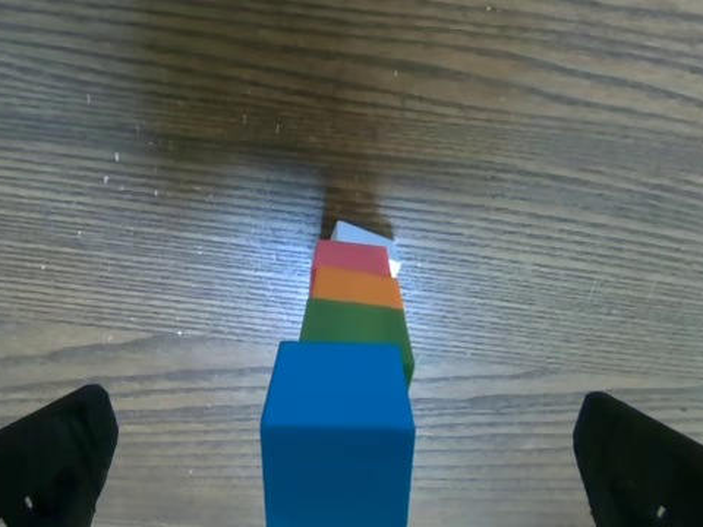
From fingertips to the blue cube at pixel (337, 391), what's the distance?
0.9 centimeters
